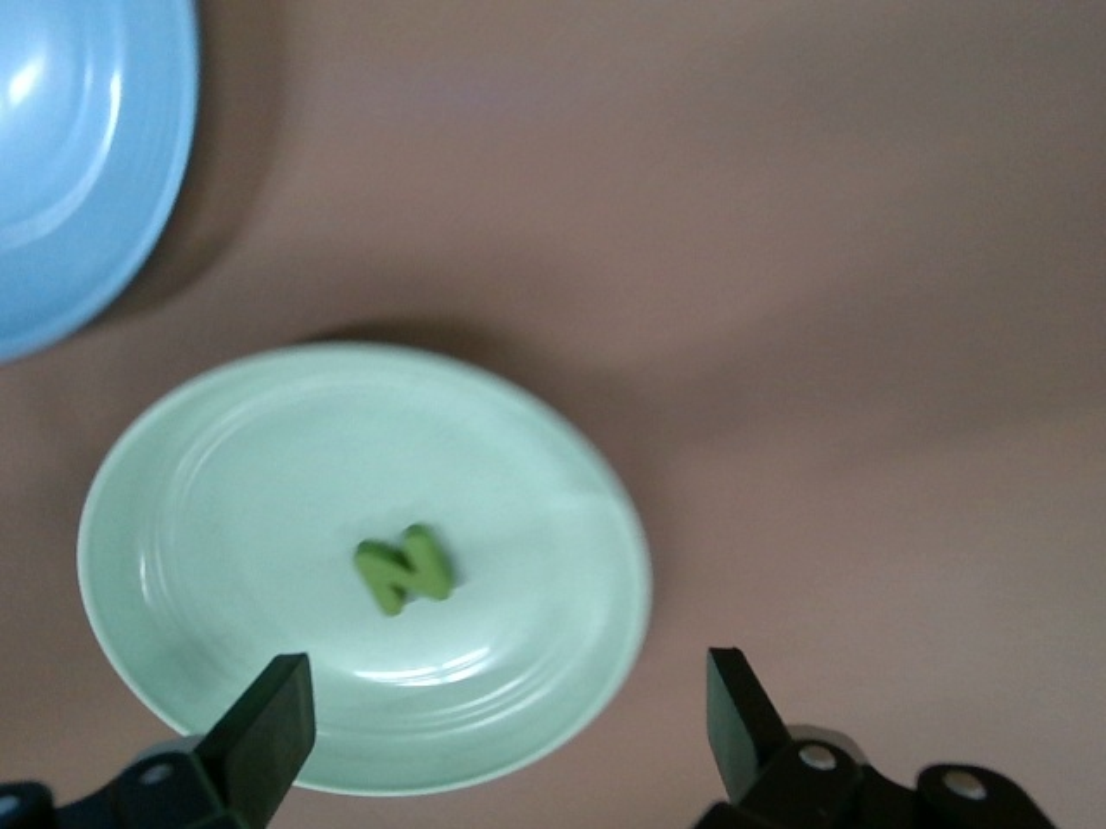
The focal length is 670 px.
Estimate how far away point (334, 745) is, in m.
0.270
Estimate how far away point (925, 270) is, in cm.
21.3
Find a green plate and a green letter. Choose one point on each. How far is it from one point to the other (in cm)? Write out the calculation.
Green plate: at (208, 501), depth ≈ 22.7 cm
Green letter: at (403, 569), depth ≈ 23.1 cm
Difference across the image ≈ 7.0 cm
Depth difference = 23.1 − 22.7 = 0.4 cm
Total distance = √(difference across the image² + depth difference²) = √(7.0² + 0.4²) = 7.0 cm
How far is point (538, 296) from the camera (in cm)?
21.1
